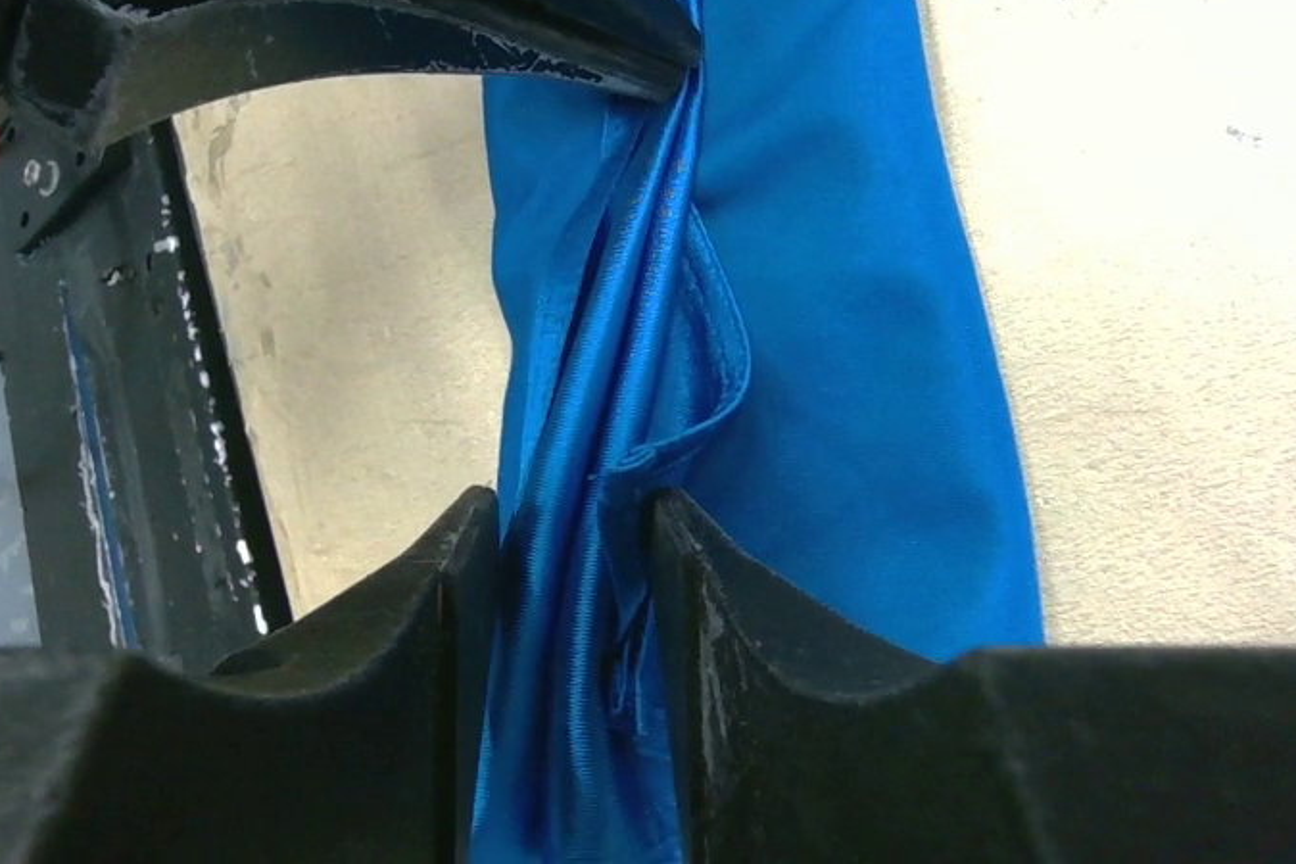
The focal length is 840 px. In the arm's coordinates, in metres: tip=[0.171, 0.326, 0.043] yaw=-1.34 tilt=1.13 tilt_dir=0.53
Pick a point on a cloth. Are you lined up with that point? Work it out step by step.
Cloth: pixel (755, 360)
Going straight down, the gripper lands at: (573, 502)
Error right in the image ≈ 0.026 m
Error up in the image ≈ 0.028 m
Image right, in the arm's axes = (cos(yaw), sin(yaw)) = (cos(-1.34), sin(-1.34)) = (0.229, -0.973)
Image up, in the arm's axes = (-sin(yaw), cos(yaw)) = (0.973, 0.229)
Move = error right × image right + error up × image up = 0.026 × (0.229, -0.973) + 0.028 × (0.973, 0.229) = (0.033, -0.019) m
Goal = tip + move = (0.171, 0.326) + (0.033, -0.019) = (0.204, 0.307) m
Distance to move = √(0.033² + (-0.019)²) = 0.038 m
Lined up (within 0.02 m)? 0.038 ≥ 0.02, so no
